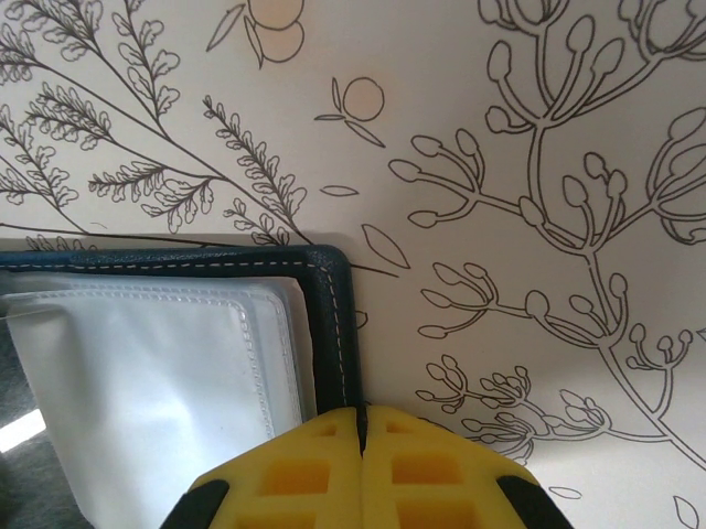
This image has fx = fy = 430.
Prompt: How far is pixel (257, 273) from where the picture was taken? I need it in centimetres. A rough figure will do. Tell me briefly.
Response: Looks like 8 centimetres.

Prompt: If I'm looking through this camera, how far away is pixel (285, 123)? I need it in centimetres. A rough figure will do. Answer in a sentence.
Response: I'd estimate 7 centimetres.

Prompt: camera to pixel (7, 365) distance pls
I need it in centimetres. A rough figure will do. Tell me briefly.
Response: Looks like 10 centimetres.

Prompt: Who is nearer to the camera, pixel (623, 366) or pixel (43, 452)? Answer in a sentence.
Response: Pixel (623, 366) is the nearer one.

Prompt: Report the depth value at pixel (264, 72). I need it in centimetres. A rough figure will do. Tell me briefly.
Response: 7 centimetres, roughly.

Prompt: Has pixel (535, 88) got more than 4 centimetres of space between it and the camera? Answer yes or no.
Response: Yes.

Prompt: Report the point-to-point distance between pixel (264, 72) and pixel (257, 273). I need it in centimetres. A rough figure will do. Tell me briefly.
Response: Looks like 4 centimetres.

